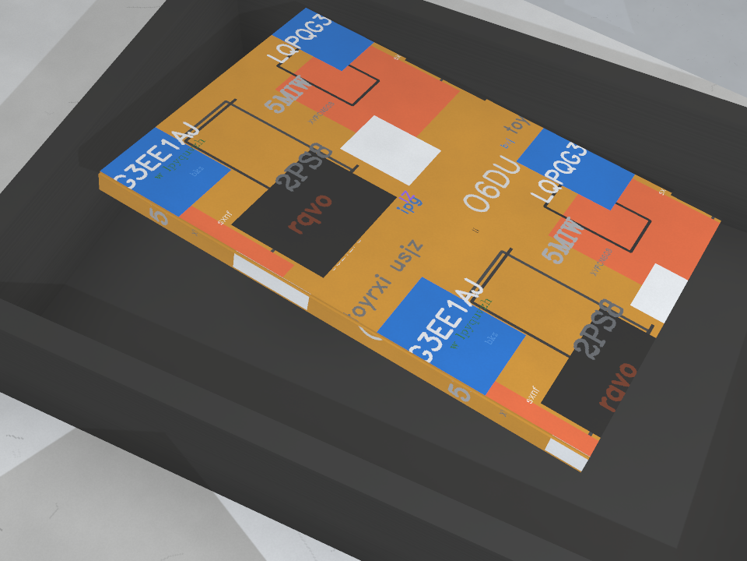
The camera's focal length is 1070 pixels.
1. Please tell me the depth of the book near (425, 226) as seen from the camera. Give it in inches.
The camera is separated from the book near (425, 226) by 18.5 inches.
2. Quick sanity check: the point at (670, 233) more than 30 inches out from the camera?
No.
3. how far is it the book near (425, 226) to the point at (645, 280)
Give it in inches.
As the crow flies, the book near (425, 226) to the point at (645, 280) is 3.9 inches.
4. How long would a straight line from the point at (152, 299) to the point at (367, 127) be in inches?
The point at (152, 299) and the point at (367, 127) are 5.5 inches apart.
5. Quick one: depth of the point at (290, 526) in inches?
The depth at the point at (290, 526) is 18.7 inches.
